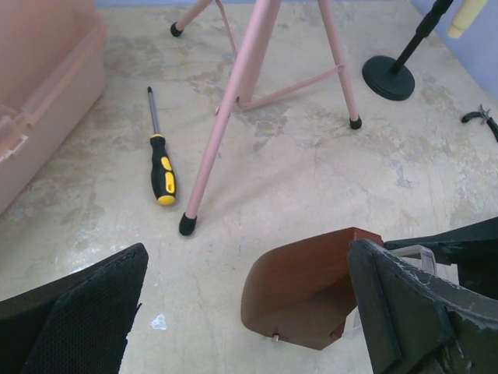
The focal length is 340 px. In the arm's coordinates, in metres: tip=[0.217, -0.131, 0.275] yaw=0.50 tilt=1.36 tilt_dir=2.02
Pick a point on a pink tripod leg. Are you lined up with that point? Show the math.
Pink tripod leg: at (204, 173)
Going straight down, the gripper lands at: (204, 328)
Gap right in the image: about -0.022 m
Gap up in the image: about 0.152 m
Image right, in the arm's axes = (cos(yaw), sin(yaw)) = (cos(0.50), sin(0.50)) = (0.878, 0.479)
Image up, in the arm's axes = (-sin(yaw), cos(yaw)) = (-0.479, 0.878)
Move = gap right * image right + gap up * image up = -0.022 * (0.878, 0.479) + 0.152 * (-0.479, 0.878) = (-0.092, 0.123) m
Goal = tip + move = (0.217, -0.131) + (-0.092, 0.123) = (0.125, -0.008) m
Distance to move = sqrt((-0.092)^2 + 0.123^2) = 0.154 m
Lined up (within 0.02 m)? 0.154 >= 0.02, so no
